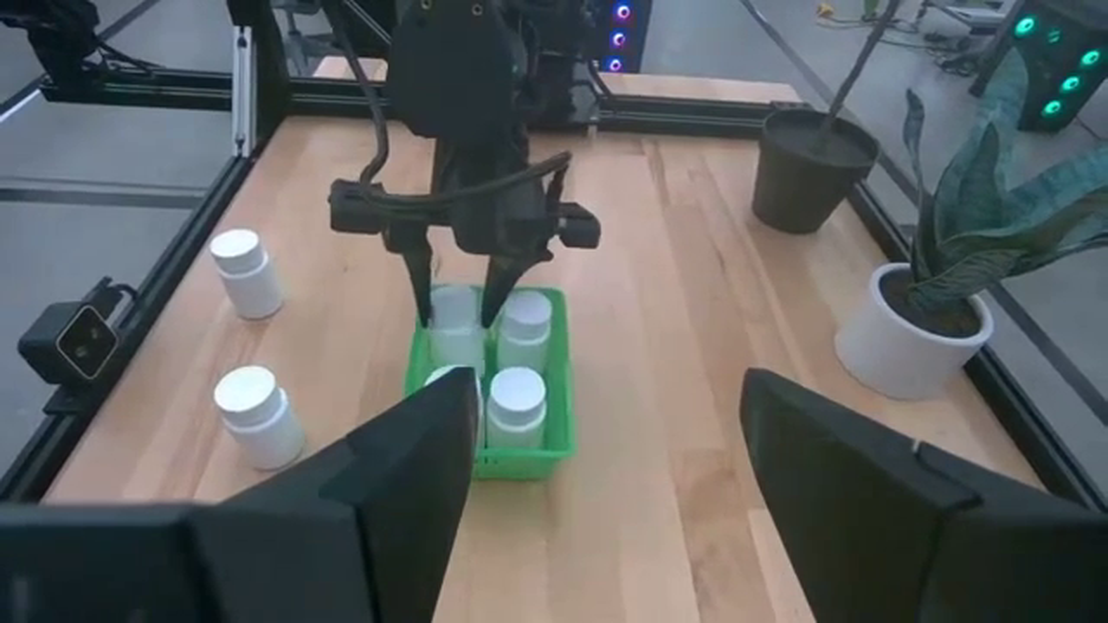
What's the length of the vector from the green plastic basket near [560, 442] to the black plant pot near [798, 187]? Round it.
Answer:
39 cm.
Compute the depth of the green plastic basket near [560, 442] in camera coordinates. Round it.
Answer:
37 cm.
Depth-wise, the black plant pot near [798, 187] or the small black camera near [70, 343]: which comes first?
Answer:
The small black camera.
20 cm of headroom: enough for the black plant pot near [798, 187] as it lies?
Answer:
Yes.
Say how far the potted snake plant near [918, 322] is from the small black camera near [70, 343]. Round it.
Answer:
64 cm.
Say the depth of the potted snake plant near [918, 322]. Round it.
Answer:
45 cm.
